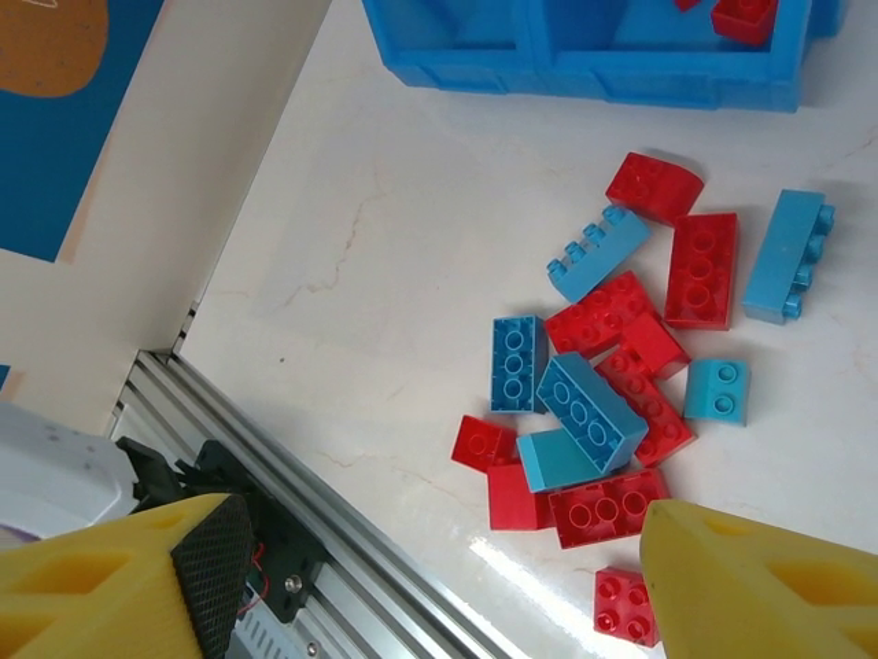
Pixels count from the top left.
Input: How far is it from the fingertips to the red lego at (x=705, y=239)?
Output: 27.3 cm
